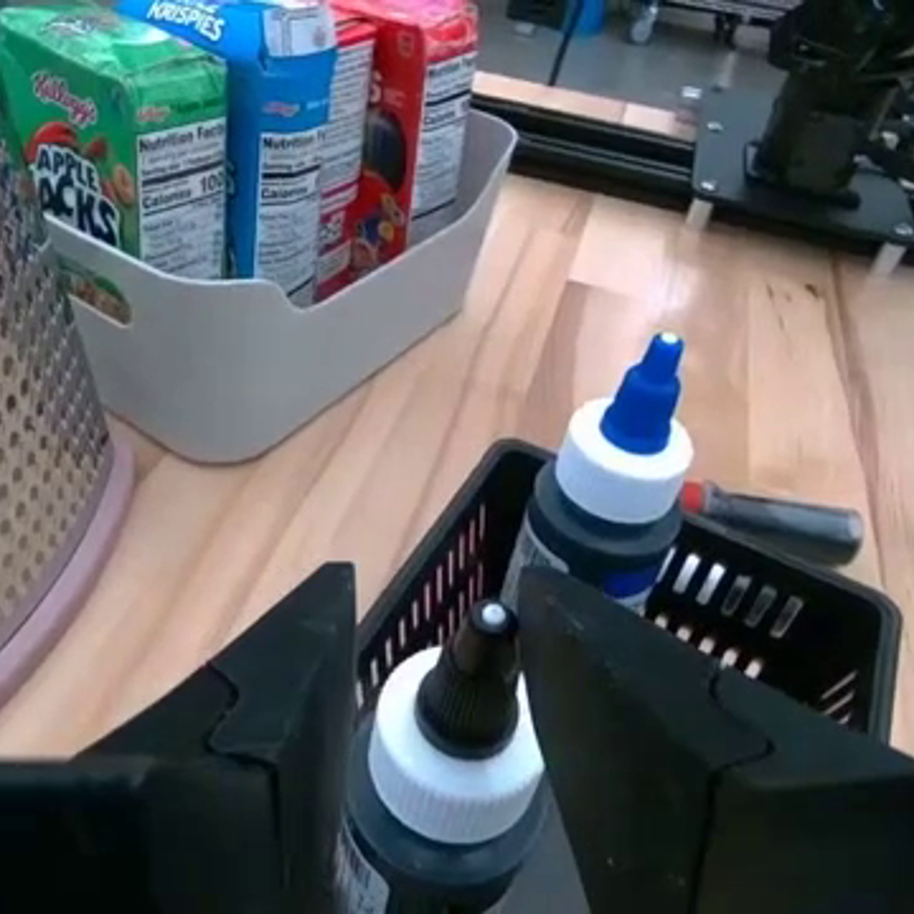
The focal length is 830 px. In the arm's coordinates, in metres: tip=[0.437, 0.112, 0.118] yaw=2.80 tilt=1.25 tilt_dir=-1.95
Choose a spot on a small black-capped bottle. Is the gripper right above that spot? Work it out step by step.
Small black-capped bottle: pixel (443, 765)
Where the gripper would land: (425, 686)
Error right in the image ≈ 0.004 m
Error up in the image ≈ -0.006 m
Image right, in the arm's axes = (cos(yaw), sin(yaw)) = (cos(2.80), sin(2.80)) = (-0.942, 0.335)
Image up, in the arm's axes = (-sin(yaw), cos(yaw)) = (-0.335, -0.942)
Move = error right * image right + error up * image up = 0.004 * (-0.942, 0.335) + (-0.006) * (-0.335, -0.942) = (-0.002, 0.007) m
Goal = tip + move = (0.437, 0.112) + (-0.002, 0.007) = (0.435, 0.119) m
Distance to move = sqrt((-0.002)^2 + 0.007^2) = 0.007 m
Lined up (within 0.02 m)? 0.007 < 0.02, so yes
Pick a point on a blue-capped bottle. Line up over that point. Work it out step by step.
Blue-capped bottle: pixel (615, 470)
Where the gripper would land: (425, 686)
Error right in the image ≈ 0.044 m
Error up in the image ≈ 0.059 m
Image right, in the arm's axes = (cos(yaw), sin(yaw)) = (cos(2.80), sin(2.80)) = (-0.942, 0.335)
Image up, in the arm's axes = (-sin(yaw), cos(yaw)) = (-0.335, -0.942)
Move = error right * image right + error up * image up = 0.044 * (-0.942, 0.335) + 0.059 * (-0.335, -0.942) = (-0.061, -0.041) m
Goal = tip + move = (0.437, 0.112) + (-0.061, -0.041) = (0.376, 0.071) m
Distance to move = sqrt((-0.061)^2 + (-0.041)^2) = 0.073 m
Lined up before moving (within 0.02 m)? 0.073 >= 0.02, so no
